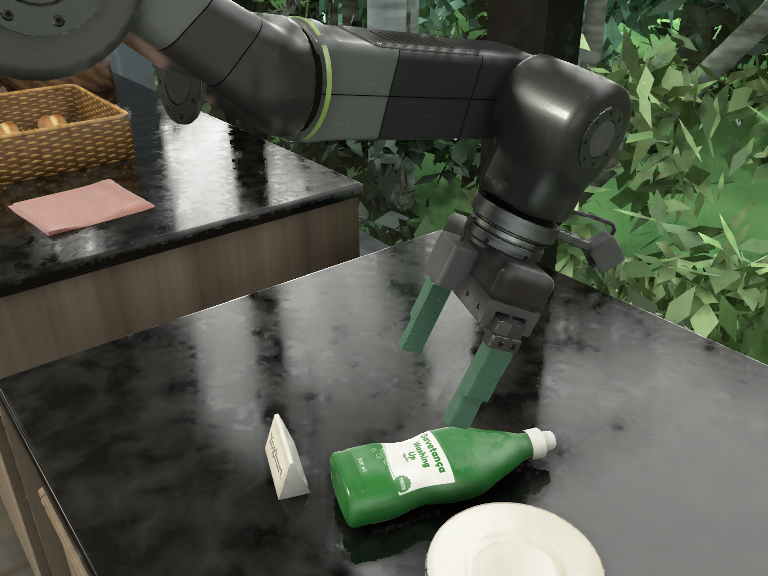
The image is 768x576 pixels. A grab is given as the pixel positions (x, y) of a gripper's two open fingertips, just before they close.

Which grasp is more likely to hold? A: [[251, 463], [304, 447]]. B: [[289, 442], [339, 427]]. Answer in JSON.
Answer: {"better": "A", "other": "finger_hits_object"}

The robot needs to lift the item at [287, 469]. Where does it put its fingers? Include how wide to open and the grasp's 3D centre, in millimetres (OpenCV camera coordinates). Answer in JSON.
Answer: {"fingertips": [[261, 470], [299, 458]], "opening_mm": 40, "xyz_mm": [-104, 177, 734]}

